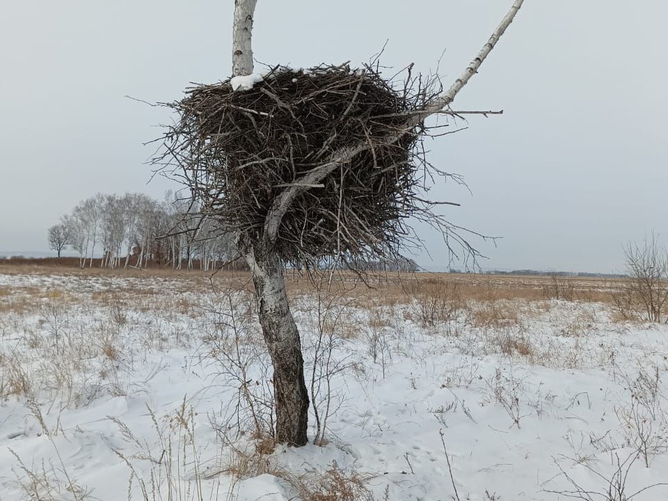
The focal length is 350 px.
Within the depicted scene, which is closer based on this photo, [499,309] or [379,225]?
[379,225]

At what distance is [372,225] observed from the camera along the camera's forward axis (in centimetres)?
272

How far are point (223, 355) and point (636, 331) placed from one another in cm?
1029

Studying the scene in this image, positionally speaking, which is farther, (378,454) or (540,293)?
(540,293)

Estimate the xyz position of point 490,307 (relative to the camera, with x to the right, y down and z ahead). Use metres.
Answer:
(5.42, 2.00, 12.92)

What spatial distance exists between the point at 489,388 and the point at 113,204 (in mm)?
52249

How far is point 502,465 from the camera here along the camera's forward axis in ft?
10.3

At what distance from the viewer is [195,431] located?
3241 millimetres

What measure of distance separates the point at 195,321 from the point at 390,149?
8232 mm

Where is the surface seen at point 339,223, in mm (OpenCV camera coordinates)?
(27, -179, 2262)

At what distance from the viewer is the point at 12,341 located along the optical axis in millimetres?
6089

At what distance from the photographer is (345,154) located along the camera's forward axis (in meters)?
2.26

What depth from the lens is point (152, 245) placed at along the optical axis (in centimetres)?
4065

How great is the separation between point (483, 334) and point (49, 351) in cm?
886

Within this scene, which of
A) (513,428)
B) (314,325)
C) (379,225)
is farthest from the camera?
(314,325)

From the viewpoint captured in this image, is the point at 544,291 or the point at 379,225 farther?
the point at 544,291

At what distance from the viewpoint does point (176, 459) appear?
2681mm

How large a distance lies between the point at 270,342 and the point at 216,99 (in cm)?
177

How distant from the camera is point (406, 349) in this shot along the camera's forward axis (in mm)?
7095

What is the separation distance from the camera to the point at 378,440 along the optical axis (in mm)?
3407

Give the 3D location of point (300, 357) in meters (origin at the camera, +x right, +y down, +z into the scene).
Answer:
(-0.28, 0.87, 2.87)

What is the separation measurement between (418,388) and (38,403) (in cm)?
464

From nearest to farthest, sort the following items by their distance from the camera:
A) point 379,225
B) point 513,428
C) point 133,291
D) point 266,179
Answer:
1. point 266,179
2. point 379,225
3. point 513,428
4. point 133,291
